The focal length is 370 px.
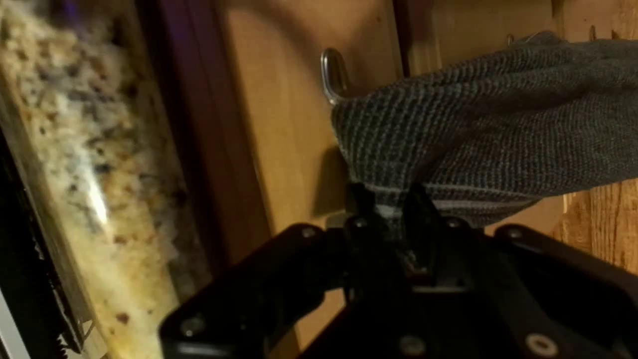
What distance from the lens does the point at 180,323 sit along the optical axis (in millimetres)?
82

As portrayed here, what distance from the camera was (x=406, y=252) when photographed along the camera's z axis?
0.157 m

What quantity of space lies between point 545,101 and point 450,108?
0.225ft

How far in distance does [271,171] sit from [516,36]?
0.306 meters

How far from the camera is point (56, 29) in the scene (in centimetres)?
8.8

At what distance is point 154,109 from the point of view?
106 millimetres

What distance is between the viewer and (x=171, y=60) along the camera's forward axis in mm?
130

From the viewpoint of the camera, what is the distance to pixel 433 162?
0.161 m

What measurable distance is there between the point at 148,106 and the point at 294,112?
0.228ft

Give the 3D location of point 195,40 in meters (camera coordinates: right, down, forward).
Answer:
(-0.046, -0.051, 0.134)

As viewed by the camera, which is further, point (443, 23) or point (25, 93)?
point (443, 23)

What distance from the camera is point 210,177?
0.470 feet

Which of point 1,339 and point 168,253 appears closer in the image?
point 168,253

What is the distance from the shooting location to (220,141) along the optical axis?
5.61 inches

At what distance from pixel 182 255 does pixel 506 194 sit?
5.69 inches

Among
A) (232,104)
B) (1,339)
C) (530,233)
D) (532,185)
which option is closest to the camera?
(530,233)

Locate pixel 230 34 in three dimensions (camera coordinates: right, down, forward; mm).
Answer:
(-35, -56, 141)

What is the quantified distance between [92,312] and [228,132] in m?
0.075

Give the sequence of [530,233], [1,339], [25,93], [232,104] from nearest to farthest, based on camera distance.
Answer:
[25,93]
[530,233]
[232,104]
[1,339]

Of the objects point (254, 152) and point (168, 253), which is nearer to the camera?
point (168, 253)

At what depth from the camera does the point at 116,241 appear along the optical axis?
0.100 meters

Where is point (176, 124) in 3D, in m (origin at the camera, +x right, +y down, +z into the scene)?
(-0.051, -0.020, 0.129)

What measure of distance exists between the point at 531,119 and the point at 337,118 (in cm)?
10.1
